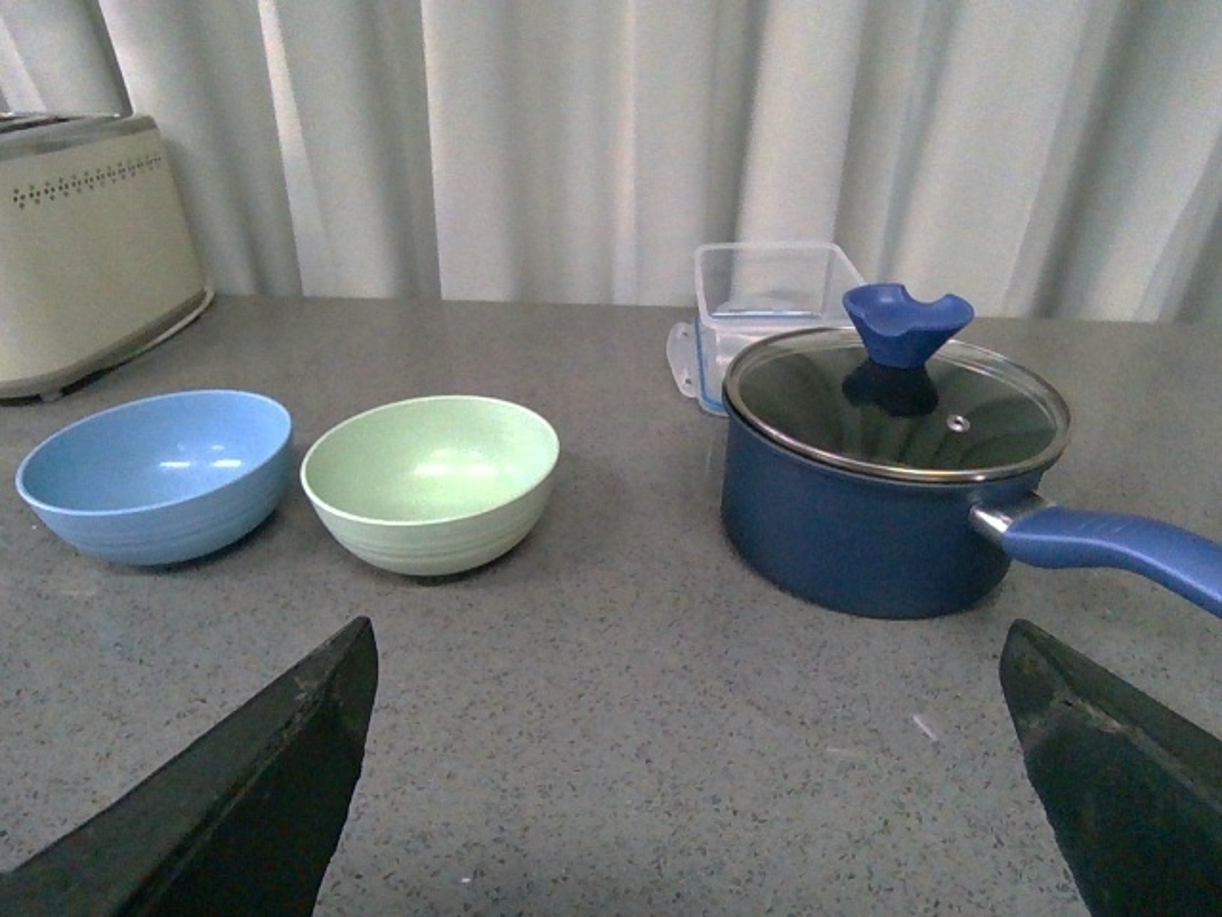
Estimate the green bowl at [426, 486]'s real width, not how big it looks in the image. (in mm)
125

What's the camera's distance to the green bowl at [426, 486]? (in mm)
459

